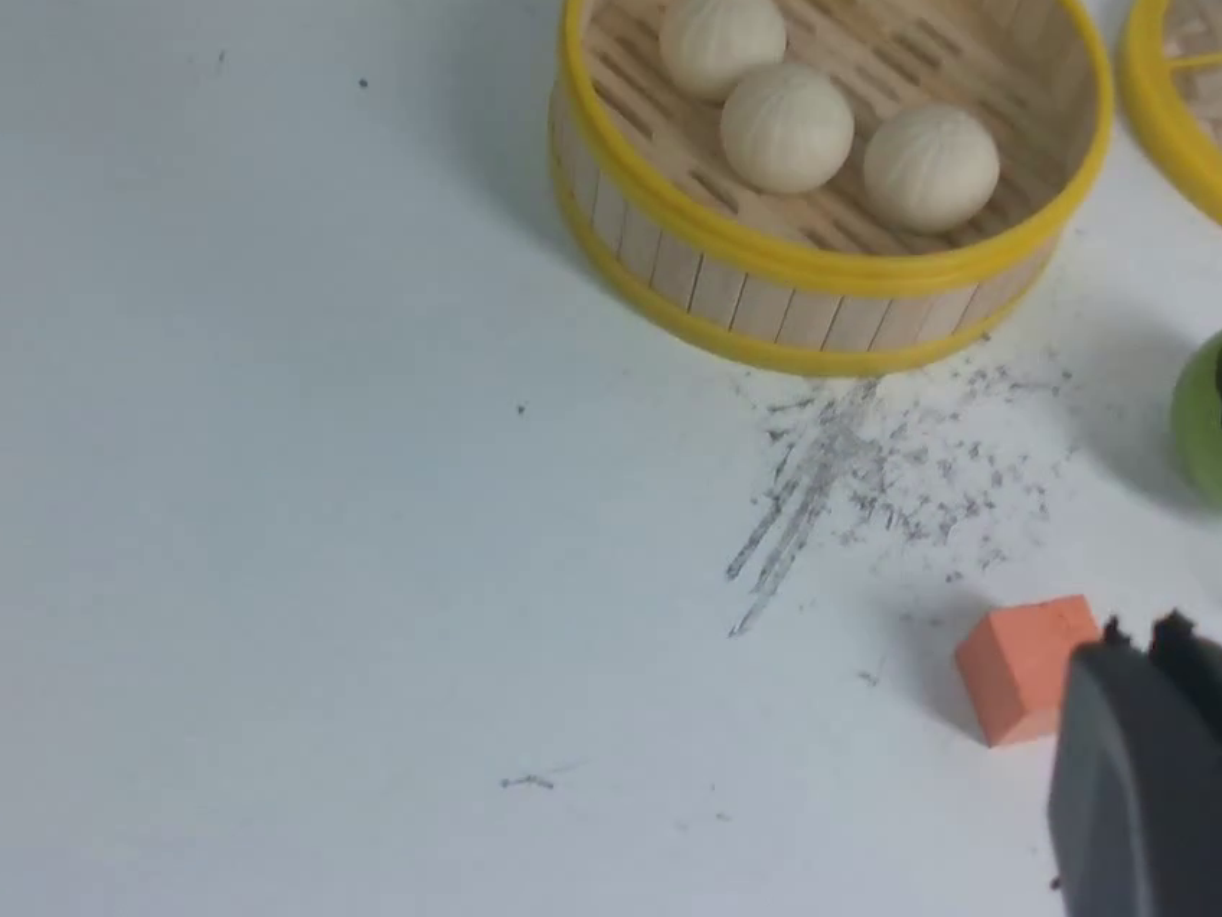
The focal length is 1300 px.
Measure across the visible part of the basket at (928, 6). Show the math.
Real size ≈ 21.2 cm
Edge pixels: (551, 127), (1110, 127)
Apparent size = 1110 - 551 = 559 px
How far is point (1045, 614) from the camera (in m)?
0.427
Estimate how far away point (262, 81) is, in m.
0.572
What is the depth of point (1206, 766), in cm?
8.9
